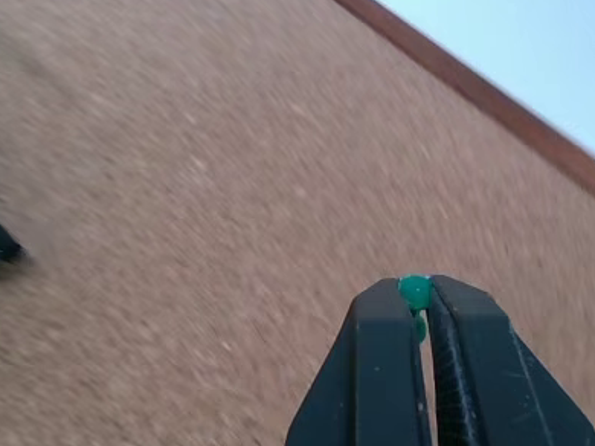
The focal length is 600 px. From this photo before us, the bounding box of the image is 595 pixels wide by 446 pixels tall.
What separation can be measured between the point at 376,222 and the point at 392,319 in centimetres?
12.3

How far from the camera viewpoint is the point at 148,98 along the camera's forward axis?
0.23 m

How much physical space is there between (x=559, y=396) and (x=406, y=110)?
0.19 metres

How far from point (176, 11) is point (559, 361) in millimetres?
220

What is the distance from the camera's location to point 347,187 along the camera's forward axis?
211mm

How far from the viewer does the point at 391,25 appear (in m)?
0.29

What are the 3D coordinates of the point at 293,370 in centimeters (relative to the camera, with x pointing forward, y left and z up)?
(16.0, 0.1, -3.9)

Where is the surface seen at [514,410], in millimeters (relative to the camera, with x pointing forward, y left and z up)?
(63, -24, -20)

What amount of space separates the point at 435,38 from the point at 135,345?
0.22 meters

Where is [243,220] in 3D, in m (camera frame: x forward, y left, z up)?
(0.195, 0.017, 0.001)

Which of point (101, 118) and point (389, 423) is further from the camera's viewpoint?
point (101, 118)

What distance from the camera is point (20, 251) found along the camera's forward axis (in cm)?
17.7

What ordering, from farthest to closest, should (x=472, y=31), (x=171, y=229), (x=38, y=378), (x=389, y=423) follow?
1. (x=472, y=31)
2. (x=171, y=229)
3. (x=38, y=378)
4. (x=389, y=423)

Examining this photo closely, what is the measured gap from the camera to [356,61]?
26.7 cm

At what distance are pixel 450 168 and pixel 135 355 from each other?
0.13 m

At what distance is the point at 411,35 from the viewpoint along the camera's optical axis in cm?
28.6

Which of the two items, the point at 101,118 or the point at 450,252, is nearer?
the point at 450,252

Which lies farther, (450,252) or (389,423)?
(450,252)

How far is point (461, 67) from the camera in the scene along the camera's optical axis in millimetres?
270

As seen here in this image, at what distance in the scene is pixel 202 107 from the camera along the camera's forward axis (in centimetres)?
23.4

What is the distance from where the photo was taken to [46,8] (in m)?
0.27

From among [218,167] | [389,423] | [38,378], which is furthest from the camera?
[218,167]
